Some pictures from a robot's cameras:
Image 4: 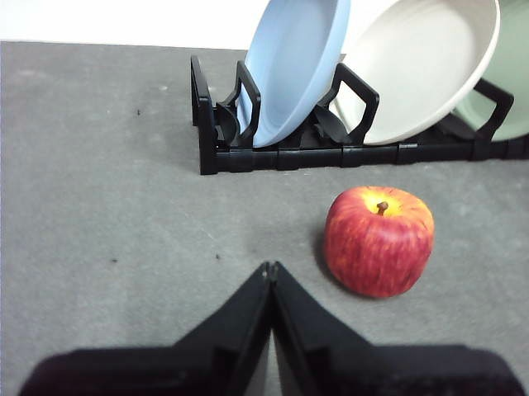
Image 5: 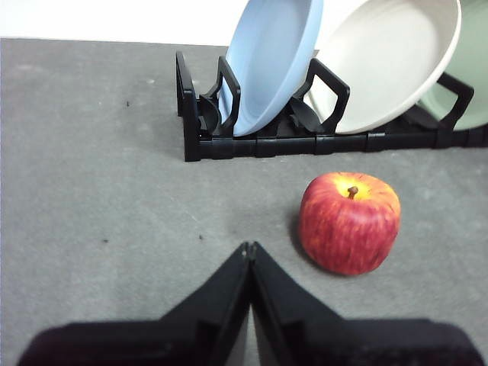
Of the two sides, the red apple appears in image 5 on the right.
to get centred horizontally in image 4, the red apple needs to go left.
